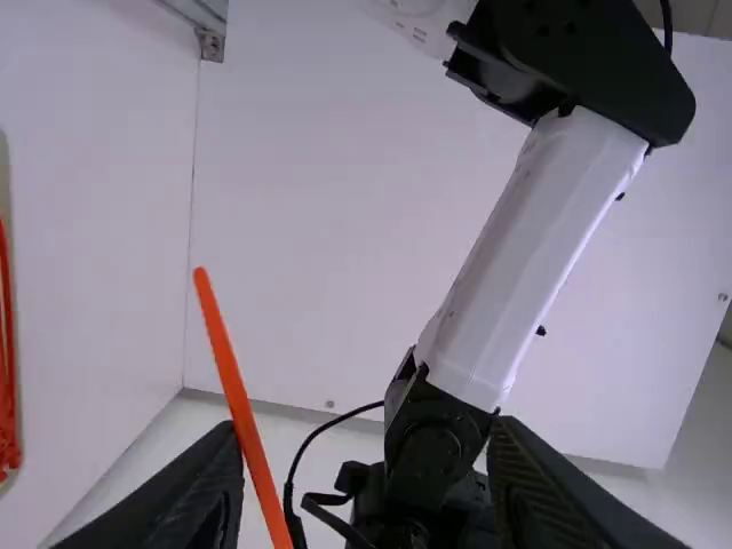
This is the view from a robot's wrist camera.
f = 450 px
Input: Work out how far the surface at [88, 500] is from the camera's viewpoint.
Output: 644 mm
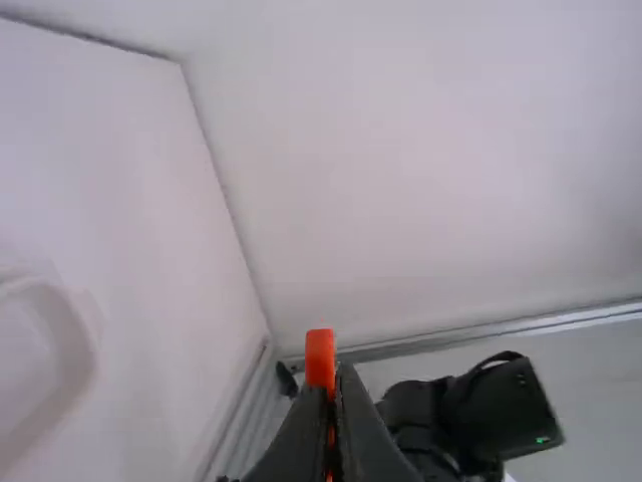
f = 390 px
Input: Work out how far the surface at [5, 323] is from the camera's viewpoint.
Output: 377 mm
